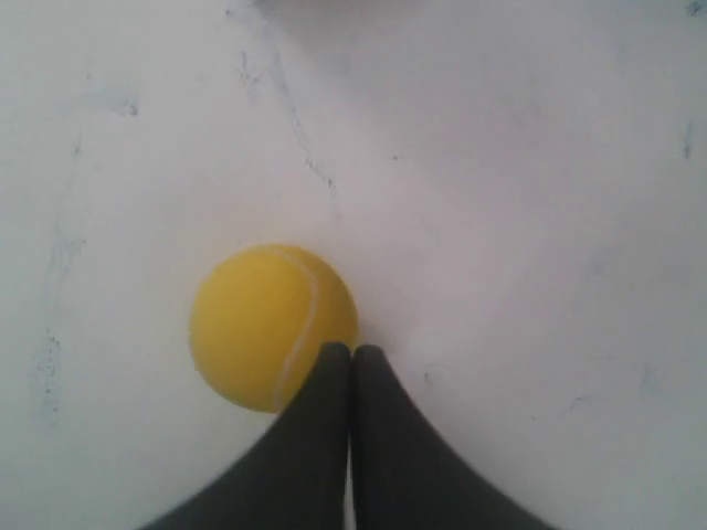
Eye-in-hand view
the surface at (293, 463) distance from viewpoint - 7.2 centimetres
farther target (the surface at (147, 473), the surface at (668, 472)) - The surface at (668, 472)
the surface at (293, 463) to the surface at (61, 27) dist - 20.6 centimetres
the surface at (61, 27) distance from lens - 21.1 centimetres
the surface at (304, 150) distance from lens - 22.5 centimetres
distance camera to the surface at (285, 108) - 22.5 centimetres
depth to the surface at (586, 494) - 24.1 centimetres
